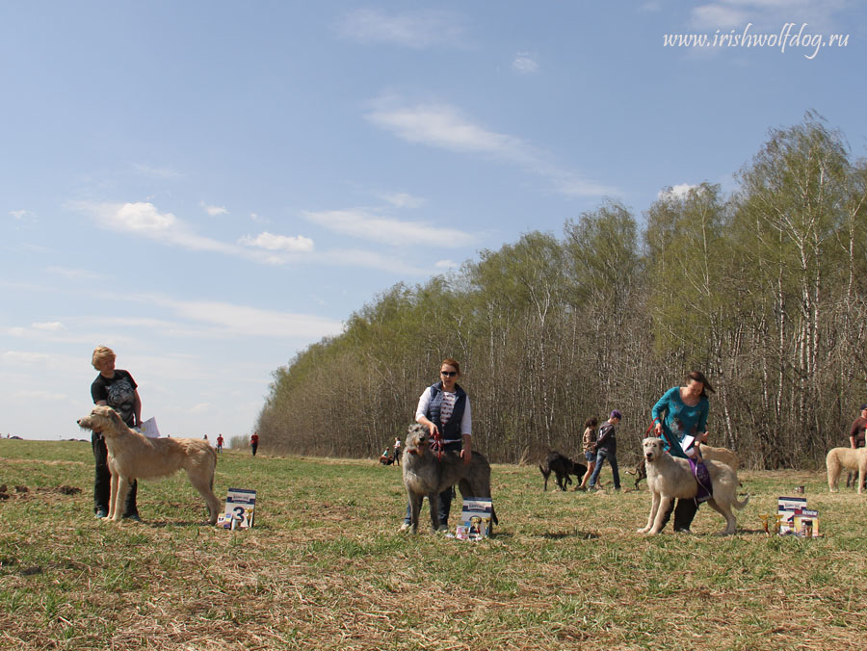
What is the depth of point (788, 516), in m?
7.152
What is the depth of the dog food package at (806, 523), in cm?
705.9
